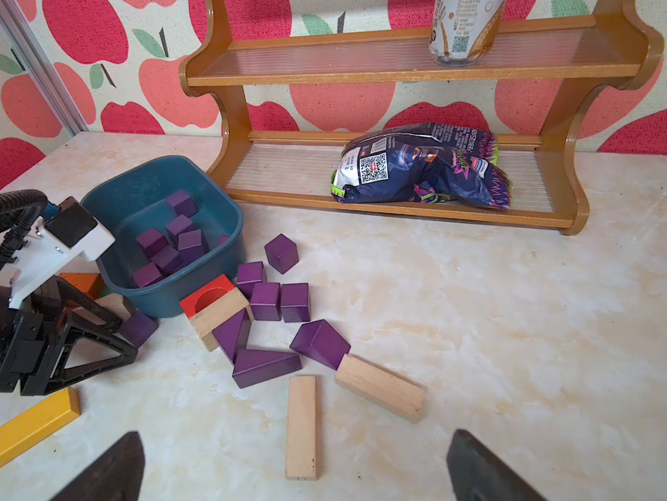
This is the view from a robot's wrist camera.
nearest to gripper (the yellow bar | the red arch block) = the red arch block
